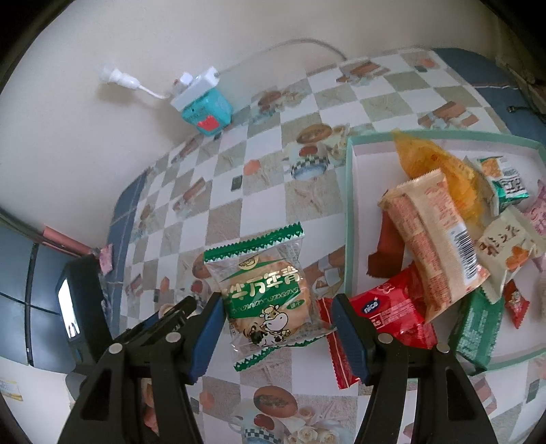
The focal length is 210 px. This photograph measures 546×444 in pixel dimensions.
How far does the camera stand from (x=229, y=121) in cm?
38.9

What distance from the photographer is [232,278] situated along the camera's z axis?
4.43 inches

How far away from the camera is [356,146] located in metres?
0.21

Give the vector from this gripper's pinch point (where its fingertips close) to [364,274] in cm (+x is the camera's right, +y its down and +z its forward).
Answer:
(8.0, -0.6, 5.0)

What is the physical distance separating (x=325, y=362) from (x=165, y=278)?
0.29 meters

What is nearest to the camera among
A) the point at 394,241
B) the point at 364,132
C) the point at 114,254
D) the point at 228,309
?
the point at 228,309

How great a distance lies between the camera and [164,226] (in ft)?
1.24

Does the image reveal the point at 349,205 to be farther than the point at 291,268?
Yes

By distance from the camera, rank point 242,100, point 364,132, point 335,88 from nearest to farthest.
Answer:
point 364,132, point 335,88, point 242,100

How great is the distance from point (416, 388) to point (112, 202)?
107.1 cm

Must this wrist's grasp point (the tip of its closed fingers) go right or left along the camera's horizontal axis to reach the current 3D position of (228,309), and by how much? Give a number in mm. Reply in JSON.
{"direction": "left", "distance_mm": 27}

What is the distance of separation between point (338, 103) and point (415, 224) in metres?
0.25

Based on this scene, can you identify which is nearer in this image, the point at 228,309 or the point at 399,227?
the point at 228,309

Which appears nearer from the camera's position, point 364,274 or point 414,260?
point 414,260

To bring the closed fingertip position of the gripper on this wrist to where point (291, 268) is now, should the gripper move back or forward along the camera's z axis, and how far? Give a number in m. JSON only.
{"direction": "back", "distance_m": 0.020}

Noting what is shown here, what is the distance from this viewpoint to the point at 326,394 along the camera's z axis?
0.519 feet

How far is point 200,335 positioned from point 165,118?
54.7 centimetres

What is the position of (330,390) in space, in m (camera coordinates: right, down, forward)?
(0.051, 0.143, 0.158)

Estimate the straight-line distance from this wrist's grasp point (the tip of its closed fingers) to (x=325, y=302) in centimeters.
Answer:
4.0

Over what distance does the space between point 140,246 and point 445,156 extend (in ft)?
1.81

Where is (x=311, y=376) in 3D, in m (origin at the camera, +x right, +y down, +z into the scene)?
(0.034, 0.132, 0.172)

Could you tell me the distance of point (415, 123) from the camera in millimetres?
194

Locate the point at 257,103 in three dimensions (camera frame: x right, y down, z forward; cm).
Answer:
(-4.0, -28.6, 36.8)

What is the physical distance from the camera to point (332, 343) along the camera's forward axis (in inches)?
5.47

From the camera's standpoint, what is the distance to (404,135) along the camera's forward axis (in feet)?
0.48

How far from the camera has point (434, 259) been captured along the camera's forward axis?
10.7 cm

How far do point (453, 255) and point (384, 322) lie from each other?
64 mm
